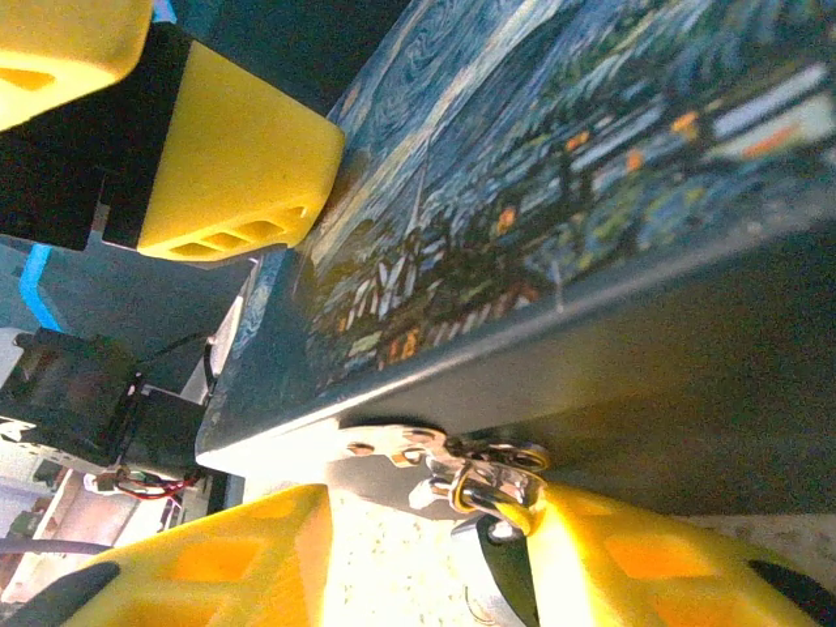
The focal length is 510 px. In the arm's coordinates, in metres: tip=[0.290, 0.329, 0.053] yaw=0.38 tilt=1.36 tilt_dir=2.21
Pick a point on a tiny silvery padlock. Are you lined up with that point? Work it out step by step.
Tiny silvery padlock: pixel (490, 477)
Going straight down, the gripper lands at: (427, 508)
Gap right in the image ≈ 0.017 m
Gap up in the image ≈ 0.000 m
Image right, in the arm's axes = (cos(yaw), sin(yaw)) = (cos(0.38), sin(0.38)) = (0.929, 0.371)
Image up, in the arm's axes = (-sin(yaw), cos(yaw)) = (-0.371, 0.929)
Move = gap right × image right + gap up × image up = 0.017 × (0.929, 0.371) + 0.000 × (-0.371, 0.929) = (0.016, 0.006) m
Target = tip + move = (0.290, 0.329) + (0.016, 0.006) = (0.306, 0.335) m
Distance to move = √(0.016² + 0.006²) = 0.017 m
Lined up (within 0.02 m)? 0.017 < 0.02, so yes
